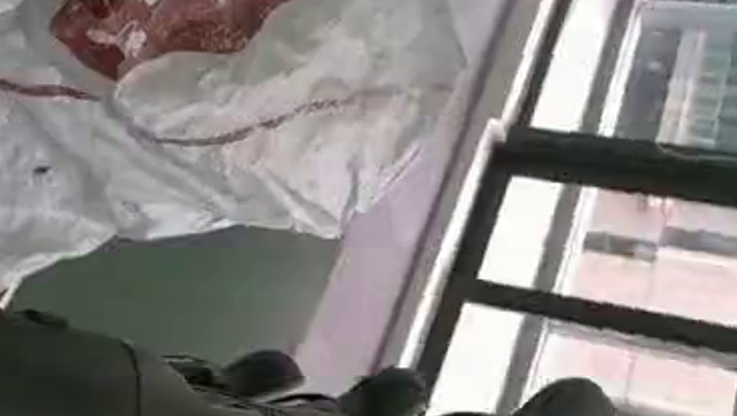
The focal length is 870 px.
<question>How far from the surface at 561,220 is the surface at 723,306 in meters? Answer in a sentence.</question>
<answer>As the crow flies, the surface at 723,306 to the surface at 561,220 is 0.56m.</answer>
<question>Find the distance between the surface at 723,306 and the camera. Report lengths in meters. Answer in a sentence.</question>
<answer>In camera coordinates, the surface at 723,306 has a depth of 2.50m.</answer>
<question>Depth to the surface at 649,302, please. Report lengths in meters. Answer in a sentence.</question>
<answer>In camera coordinates, the surface at 649,302 has a depth of 2.58m.</answer>
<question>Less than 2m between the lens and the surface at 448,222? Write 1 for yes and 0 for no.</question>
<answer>0</answer>
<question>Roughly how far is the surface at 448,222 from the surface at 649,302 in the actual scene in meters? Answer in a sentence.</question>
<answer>The real-world distance between the surface at 448,222 and the surface at 649,302 is approximately 0.64m.</answer>
